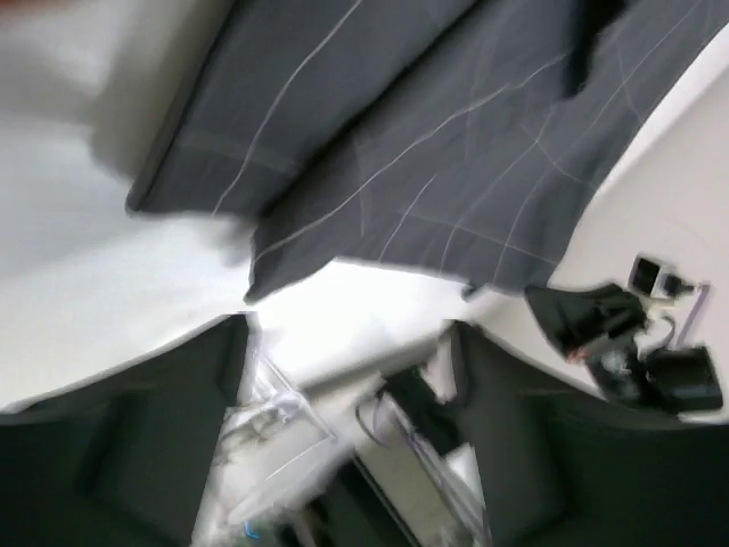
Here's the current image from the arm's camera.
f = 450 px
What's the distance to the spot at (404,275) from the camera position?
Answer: That's 40.9 cm.
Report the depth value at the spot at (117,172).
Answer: The depth is 15.0 cm.
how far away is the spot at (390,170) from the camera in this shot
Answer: Maybe 23.7 cm.
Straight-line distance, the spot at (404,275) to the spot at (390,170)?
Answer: My estimate is 18.2 cm.
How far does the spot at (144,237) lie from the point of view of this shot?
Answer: Around 18.0 cm.
